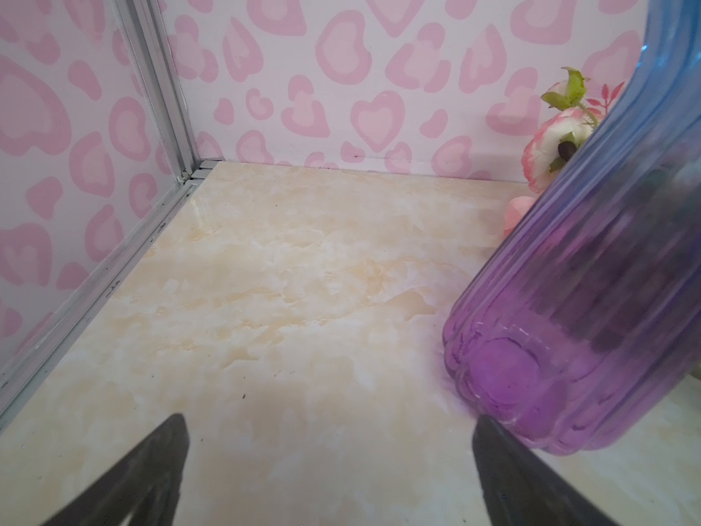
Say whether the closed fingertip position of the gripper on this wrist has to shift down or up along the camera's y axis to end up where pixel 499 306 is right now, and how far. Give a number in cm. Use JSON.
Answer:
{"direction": "up", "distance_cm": 2.9}

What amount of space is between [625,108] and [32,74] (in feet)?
1.367

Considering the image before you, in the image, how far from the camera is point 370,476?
0.565 ft

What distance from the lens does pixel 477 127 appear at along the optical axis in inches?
16.41

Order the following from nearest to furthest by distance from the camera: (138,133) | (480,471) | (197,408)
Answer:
(480,471), (197,408), (138,133)

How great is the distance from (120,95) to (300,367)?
375 millimetres

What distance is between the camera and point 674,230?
0.343 ft

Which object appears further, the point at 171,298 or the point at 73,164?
the point at 73,164

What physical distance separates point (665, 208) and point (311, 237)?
0.257m

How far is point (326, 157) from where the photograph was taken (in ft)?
1.481

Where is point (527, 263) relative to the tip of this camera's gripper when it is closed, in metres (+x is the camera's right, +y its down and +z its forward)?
(0.092, -0.050, 0.054)

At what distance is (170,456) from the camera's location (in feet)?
0.264

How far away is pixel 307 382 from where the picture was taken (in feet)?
0.678

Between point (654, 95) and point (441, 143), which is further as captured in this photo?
point (441, 143)

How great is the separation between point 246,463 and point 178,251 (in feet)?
0.673

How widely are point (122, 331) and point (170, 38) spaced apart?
35.4cm

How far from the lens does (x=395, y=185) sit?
402 mm

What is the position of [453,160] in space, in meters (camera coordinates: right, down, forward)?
(0.149, -0.141, 0.446)

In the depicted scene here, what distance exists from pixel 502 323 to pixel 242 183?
0.342 metres

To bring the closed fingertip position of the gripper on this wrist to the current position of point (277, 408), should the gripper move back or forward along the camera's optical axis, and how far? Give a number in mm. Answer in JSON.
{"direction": "forward", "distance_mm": 99}

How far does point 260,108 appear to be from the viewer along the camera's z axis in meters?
0.411

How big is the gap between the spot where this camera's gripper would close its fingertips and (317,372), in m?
0.122

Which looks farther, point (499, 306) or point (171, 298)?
point (171, 298)

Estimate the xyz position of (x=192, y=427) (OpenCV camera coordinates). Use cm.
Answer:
(-10.1, 9.8, 18.0)

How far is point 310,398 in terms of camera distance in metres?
0.199

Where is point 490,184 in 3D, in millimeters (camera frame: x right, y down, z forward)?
(189, -100, 419)

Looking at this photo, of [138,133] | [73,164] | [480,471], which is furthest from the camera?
[138,133]
